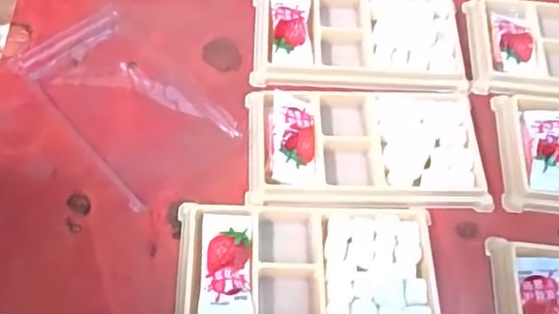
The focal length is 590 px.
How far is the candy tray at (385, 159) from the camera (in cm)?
33.9
